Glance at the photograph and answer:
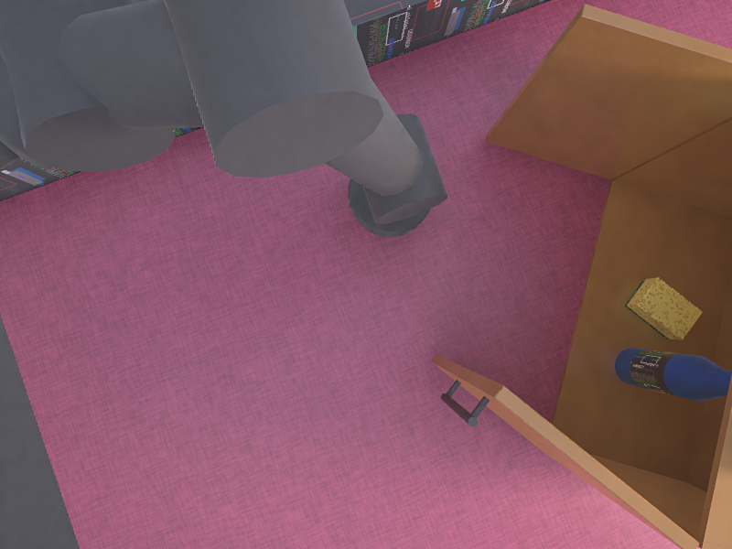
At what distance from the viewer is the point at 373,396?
72.6 cm

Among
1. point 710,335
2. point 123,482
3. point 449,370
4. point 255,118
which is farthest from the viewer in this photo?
point 710,335

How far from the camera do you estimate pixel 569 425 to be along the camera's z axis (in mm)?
725

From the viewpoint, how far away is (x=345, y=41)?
0.800 ft

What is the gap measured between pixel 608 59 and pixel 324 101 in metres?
0.412

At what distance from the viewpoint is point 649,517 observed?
15.93 inches

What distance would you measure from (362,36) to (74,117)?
49.7 centimetres

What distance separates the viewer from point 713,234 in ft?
2.500

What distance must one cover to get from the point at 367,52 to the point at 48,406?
756 mm

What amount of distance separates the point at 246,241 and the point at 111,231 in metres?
0.219

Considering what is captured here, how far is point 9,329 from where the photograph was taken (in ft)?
2.347

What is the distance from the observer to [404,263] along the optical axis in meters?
0.747

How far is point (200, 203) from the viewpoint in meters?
0.744

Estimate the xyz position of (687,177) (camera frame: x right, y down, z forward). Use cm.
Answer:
(48.2, -14.6, 67.9)

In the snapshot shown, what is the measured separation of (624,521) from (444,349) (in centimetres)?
39.3

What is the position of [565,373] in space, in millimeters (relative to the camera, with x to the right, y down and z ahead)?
(322, 160, 732)

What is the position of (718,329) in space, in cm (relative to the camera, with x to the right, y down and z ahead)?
(58.2, 9.1, 74.8)

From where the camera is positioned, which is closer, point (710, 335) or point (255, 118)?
point (255, 118)

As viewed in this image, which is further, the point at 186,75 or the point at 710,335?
the point at 710,335

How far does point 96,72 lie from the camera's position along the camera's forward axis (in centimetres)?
29.7

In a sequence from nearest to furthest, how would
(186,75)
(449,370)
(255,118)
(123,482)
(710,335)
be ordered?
(255,118), (186,75), (449,370), (123,482), (710,335)

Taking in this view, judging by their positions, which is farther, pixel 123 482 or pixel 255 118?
pixel 123 482

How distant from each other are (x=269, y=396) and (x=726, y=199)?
785 millimetres
